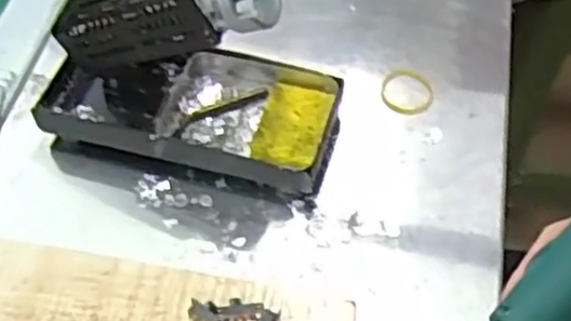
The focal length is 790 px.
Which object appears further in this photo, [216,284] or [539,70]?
[539,70]

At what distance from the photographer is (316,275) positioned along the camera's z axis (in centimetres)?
41.4

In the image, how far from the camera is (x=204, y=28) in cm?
39.3

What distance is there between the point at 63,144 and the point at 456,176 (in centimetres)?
23.1

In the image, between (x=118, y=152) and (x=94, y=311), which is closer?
(x=94, y=311)

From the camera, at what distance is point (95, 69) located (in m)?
0.44

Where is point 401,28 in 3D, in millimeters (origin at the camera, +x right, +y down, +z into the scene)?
(79, -89, 539)

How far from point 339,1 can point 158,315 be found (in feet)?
0.87

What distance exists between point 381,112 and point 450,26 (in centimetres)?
10.0

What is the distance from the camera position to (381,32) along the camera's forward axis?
537 millimetres

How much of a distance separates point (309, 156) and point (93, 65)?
0.423 ft

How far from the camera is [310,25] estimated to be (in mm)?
534

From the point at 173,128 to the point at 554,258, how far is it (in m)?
0.23

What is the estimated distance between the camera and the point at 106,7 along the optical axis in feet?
1.34

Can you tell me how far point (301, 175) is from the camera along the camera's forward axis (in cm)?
43.1

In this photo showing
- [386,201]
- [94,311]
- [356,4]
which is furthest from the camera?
[356,4]

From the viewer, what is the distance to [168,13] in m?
0.39

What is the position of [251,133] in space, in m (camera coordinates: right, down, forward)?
(-0.020, -0.016, 0.460)

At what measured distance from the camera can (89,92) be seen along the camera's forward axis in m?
0.47

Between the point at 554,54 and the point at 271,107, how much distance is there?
655 millimetres

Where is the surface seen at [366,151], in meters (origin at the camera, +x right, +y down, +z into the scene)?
(0.047, -0.005, 0.464)

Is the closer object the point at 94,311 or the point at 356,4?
the point at 94,311

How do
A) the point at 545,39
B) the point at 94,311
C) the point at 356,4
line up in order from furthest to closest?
the point at 545,39, the point at 356,4, the point at 94,311
